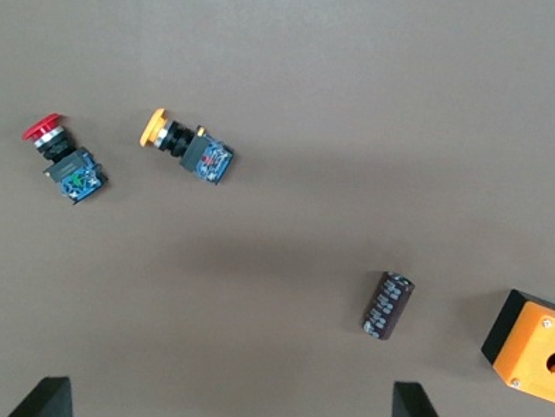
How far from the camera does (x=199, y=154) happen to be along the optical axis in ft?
1.600

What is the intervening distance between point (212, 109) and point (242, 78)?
3.9 cm

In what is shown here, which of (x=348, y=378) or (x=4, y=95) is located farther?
(x=348, y=378)

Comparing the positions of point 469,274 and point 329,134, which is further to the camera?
point 469,274

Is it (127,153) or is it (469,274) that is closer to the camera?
(127,153)

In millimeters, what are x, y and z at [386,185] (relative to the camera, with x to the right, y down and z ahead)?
(104, -22, 526)

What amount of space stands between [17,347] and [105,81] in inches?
11.25

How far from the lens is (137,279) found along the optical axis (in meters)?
0.542

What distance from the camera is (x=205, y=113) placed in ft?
1.653

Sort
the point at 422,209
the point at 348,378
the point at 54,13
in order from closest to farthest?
the point at 54,13
the point at 422,209
the point at 348,378

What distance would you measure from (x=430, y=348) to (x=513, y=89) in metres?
0.271

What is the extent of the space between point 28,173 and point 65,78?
9.7 cm

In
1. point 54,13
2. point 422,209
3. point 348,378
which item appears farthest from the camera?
point 348,378

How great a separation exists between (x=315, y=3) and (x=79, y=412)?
0.474 meters

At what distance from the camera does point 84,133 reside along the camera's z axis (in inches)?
19.87

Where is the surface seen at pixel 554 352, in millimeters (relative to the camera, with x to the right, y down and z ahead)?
(257, 134, 509)

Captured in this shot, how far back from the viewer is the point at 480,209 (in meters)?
0.535

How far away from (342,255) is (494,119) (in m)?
0.194

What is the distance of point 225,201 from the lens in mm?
525

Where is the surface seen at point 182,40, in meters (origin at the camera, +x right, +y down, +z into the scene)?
(-0.085, -0.151, 0.487)

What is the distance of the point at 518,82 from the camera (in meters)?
0.506

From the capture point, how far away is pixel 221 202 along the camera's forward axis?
525 millimetres

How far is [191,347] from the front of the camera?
562 millimetres
